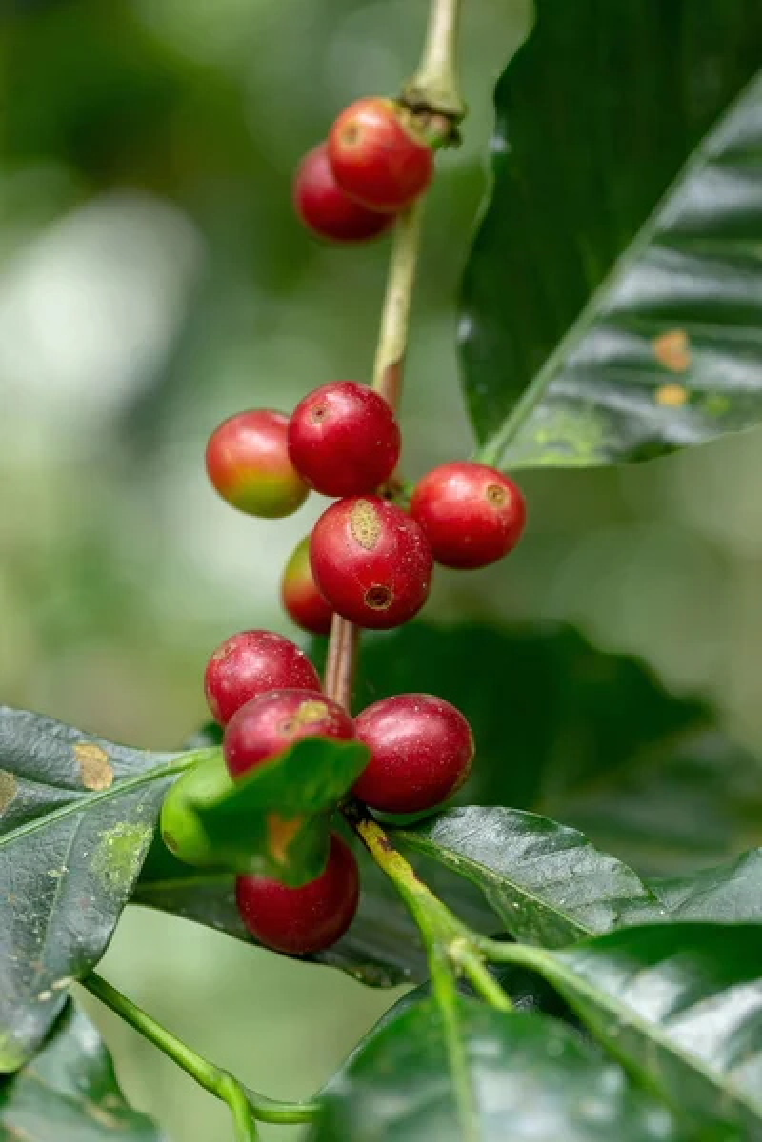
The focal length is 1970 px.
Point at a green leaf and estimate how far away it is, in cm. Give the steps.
Pixel: (484, 1083)
Edge pixels: (336, 1080), (667, 1114)
Size in pixels = √((667 − 336)² + (1114 − 1080)²) = 333 px
True size ≈ 3.0 cm
Depth = focal length × true size / size in pixels = 1970 × 3.0 / 333 = 17.7 cm
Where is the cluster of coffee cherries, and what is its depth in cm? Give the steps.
Pixel: (351, 549)
Edge pixels: (328, 945), (374, 99)
Size in pixels = √((374 − 328)² + (945 − 99)²) = 847 px
True size ≈ 9.4 cm
Depth = focal length × true size / size in pixels = 1970 × 9.4 / 847 = 21.9 cm
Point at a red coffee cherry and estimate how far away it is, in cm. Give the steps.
Pixel: (370, 562)
Edge pixels: (338, 503), (404, 621)
Size in pixels = √((404 − 338)² + (621 − 503)²) = 135 px
True size ≈ 1.5 cm
Depth = focal length × true size / size in pixels = 1970 × 1.5 / 135 = 21.9 cm
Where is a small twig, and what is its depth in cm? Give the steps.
Pixel: (202, 1068)
Edge pixels: (82, 981), (307, 1122)
Size in pixels = √((307 − 82)² + (1122 − 981)²) = 266 px
True size ≈ 2.7 cm
Depth = focal length × true size / size in pixels = 1970 × 2.7 / 266 = 20.0 cm
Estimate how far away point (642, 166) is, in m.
0.269
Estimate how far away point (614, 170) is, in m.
0.269
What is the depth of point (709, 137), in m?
0.268
